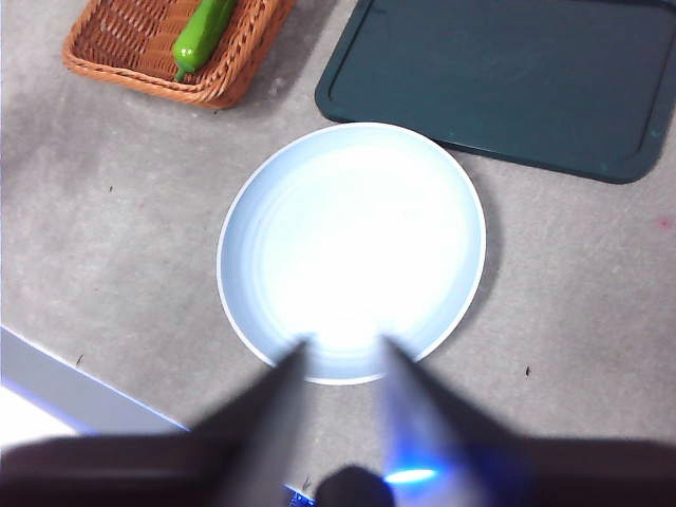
distance camera to point 392,267	35.2 centimeters
closest between point 484,263 and point 176,114	point 484,263
distance camera to point 396,181	37.5 centimeters
sensor-to-point 520,417 distance	29.7 centimeters
closer to camera (point 522,358 vs point 339,112)	point 522,358
